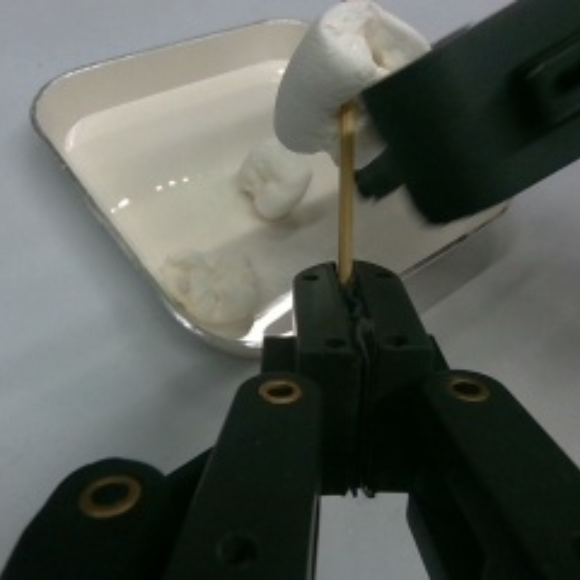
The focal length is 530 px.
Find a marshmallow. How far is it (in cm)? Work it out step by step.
Pixel: (276, 175)
Edges: (249, 154), (297, 201)
Size in the image = sqrt((297 - 249)**2 + (201 - 154)**2) = 67 px
Physical size ~ 2.7 cm
Depth = focal length * physical size / size in the image = 530 * 2.7 / 67 = 21.4 cm
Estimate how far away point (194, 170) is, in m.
0.213
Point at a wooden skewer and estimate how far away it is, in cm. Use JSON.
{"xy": [346, 114], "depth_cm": 10.4}
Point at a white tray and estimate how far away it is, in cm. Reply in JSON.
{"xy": [151, 119], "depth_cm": 22.7}
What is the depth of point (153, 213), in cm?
19.7
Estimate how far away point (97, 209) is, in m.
0.173
